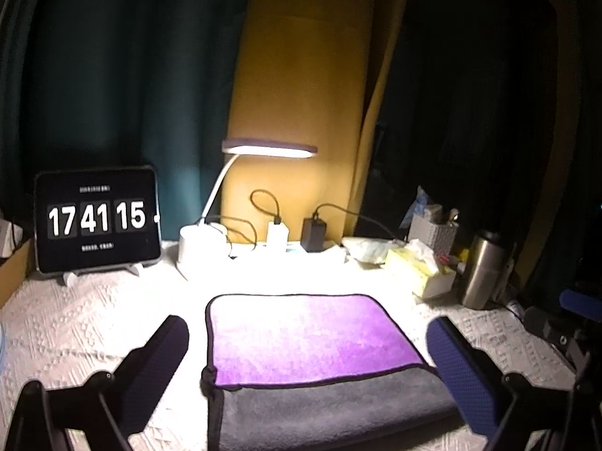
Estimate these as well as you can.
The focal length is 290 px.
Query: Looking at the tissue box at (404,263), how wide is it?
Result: Approximately 0.063 m.
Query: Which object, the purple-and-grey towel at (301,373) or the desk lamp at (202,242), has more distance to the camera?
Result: The desk lamp.
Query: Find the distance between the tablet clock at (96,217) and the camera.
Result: Approximately 0.407 m.
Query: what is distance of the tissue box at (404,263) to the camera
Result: Approximately 0.539 m.
